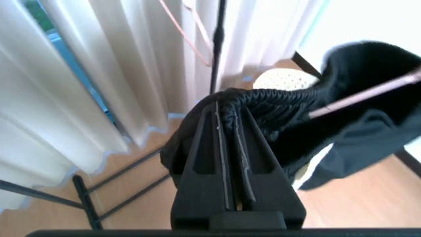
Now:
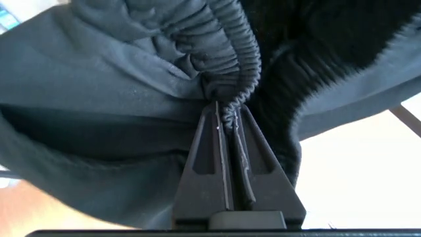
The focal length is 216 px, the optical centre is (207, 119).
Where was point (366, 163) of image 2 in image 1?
[375, 208]
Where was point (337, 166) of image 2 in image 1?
[347, 209]
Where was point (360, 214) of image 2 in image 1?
out of view
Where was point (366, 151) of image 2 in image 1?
[375, 195]
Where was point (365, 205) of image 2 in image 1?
out of view
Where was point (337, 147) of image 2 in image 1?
[346, 189]
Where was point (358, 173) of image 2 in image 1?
[368, 218]
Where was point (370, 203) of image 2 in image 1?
out of view
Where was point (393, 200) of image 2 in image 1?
out of view
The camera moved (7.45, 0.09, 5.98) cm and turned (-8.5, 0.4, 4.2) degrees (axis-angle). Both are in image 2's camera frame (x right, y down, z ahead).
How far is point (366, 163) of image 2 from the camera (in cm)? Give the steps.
In image 1: (375, 208)
Lens distortion: small
With the camera's turn undone = (375, 208) rotated by (8.5, -0.4, -4.2) degrees = (370, 160)
Parallax in x = 370 − 366 = 4 px, too small to triangulate
Estimated depth ≈ 121.7 cm
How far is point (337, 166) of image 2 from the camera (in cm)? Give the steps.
In image 1: (347, 209)
Lens distortion: small
With the camera's turn undone = (347, 209) rotated by (8.5, -0.4, -4.2) degrees = (343, 163)
Parallax in x = 343 − 337 = 6 px, too small to triangulate
Estimated depth ≈ 120.8 cm
